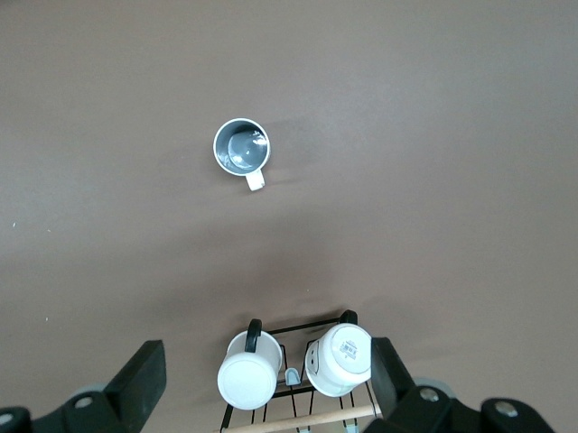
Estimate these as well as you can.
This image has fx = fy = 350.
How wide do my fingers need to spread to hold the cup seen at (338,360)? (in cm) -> Around 8.3 centimetres
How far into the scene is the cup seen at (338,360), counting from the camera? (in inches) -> Around 19.7 inches
